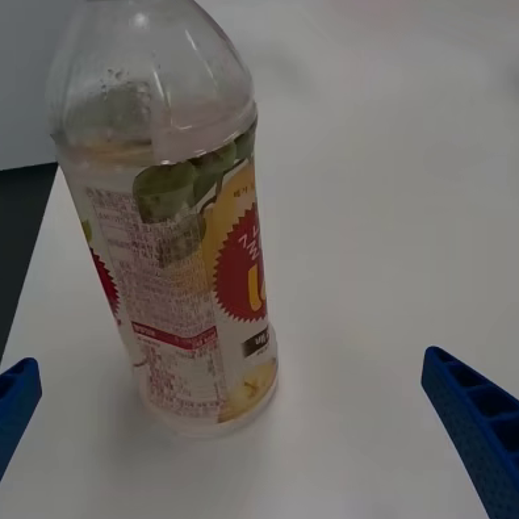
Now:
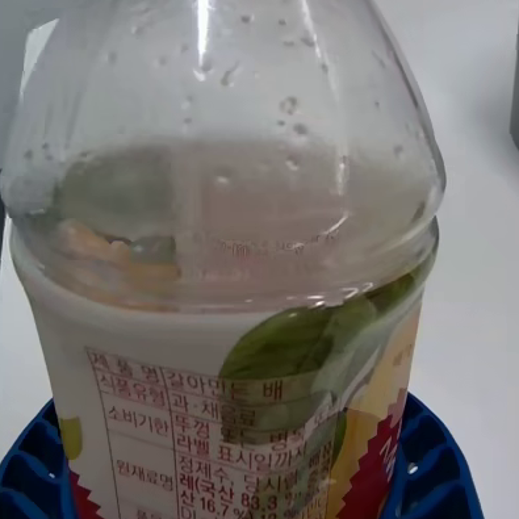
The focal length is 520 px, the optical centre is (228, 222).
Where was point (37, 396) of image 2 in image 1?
hidden
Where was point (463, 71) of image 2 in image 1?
[504, 57]
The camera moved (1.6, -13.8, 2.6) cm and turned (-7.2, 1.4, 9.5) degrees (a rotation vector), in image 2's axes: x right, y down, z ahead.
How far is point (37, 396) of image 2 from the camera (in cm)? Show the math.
In image 1: hidden, so can't triangulate
Depth by eye ≈ 32.2 cm
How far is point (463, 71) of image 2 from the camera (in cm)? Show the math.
In image 1: (504, 57)
Lens distortion: small
With the camera's turn undone = (504, 57) rotated by (7.2, -1.4, -9.5) degrees = (465, -61)
Parallax in y = -61 − 71 = -132 px
Pixels from centre = -61 − 222 = -283 px
Depth = (focal length × move down − pixels from centre × move ahead) ÷ parallax = (520 × (-13.8) − (-283) × 2.6) ÷ (-132) = (-7176 − (-735.8)) ÷ (-132) = -6440.2 ÷ (-132) = 48.8 cm
